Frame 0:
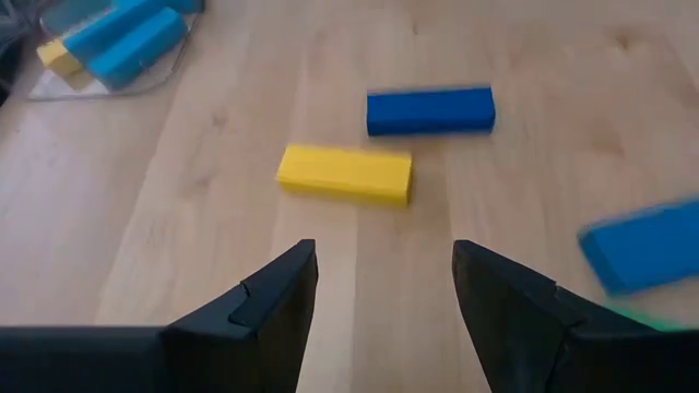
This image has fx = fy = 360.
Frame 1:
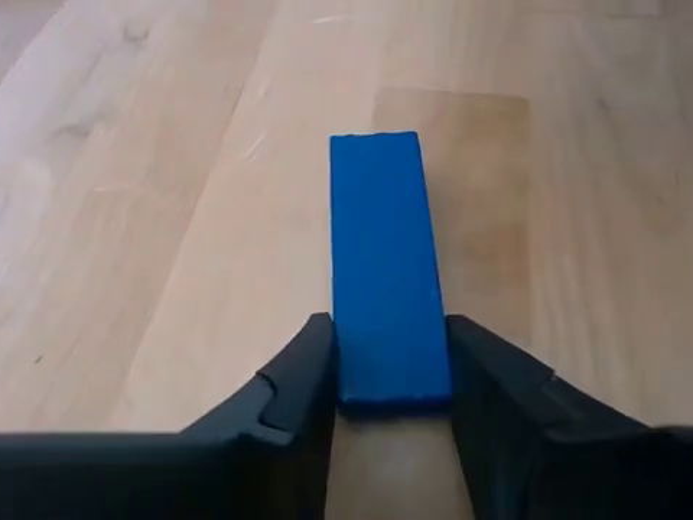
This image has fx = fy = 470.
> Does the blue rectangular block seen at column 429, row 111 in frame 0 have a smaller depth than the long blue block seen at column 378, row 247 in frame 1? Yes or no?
no
